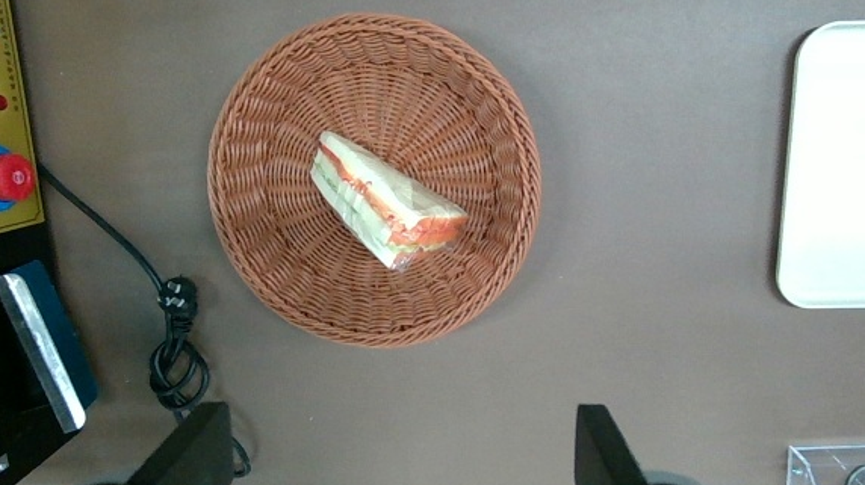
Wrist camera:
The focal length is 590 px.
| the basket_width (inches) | 11.4 |
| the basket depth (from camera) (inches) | 21.7 |
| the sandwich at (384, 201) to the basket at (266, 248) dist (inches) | 6.2 |
